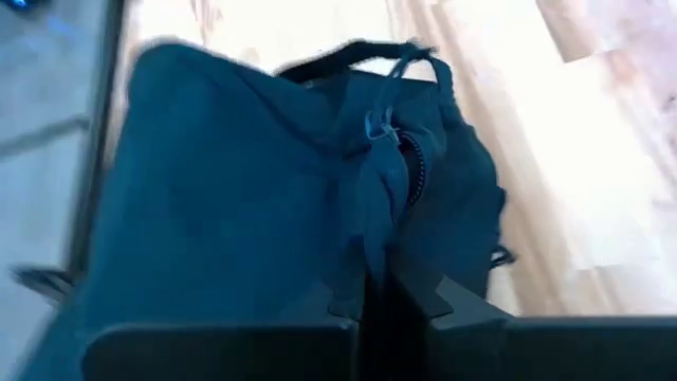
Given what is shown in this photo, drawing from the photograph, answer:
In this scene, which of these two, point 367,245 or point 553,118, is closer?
point 367,245

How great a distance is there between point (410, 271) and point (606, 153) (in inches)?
10.26

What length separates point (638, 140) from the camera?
252mm

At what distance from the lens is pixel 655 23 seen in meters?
0.27

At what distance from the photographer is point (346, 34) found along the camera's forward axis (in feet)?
1.21

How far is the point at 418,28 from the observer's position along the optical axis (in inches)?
13.49

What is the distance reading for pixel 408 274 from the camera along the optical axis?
76 mm

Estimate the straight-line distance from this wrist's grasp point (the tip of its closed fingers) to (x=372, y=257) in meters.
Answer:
0.02

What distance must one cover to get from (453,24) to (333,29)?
127 millimetres

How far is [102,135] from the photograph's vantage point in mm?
426

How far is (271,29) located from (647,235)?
0.41 m

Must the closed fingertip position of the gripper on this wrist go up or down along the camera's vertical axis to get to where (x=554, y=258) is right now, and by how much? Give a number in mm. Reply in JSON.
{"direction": "down", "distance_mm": 28}

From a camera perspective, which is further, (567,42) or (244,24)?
(244,24)

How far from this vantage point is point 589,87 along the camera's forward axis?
274 mm

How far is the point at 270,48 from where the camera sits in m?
0.40

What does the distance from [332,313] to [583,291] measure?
0.807ft

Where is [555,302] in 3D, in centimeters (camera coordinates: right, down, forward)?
(14.9, 7.5, 23.6)

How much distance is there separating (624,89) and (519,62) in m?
0.08

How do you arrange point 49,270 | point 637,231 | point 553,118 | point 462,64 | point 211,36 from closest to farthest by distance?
1. point 637,231
2. point 553,118
3. point 462,64
4. point 49,270
5. point 211,36

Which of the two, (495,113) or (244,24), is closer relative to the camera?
(495,113)

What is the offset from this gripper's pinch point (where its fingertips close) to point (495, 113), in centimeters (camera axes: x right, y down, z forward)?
(12.2, -8.7, 18.1)

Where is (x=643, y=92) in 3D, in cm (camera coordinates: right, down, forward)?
(23.3, -7.8, 26.1)

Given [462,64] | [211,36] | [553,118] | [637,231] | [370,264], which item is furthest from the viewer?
[211,36]

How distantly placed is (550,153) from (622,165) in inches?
1.86

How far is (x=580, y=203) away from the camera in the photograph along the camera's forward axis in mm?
250

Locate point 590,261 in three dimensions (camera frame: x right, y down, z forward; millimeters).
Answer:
(175, 48, 237)

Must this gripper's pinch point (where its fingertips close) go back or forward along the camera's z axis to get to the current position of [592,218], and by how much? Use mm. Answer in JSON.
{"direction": "forward", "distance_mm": 135}
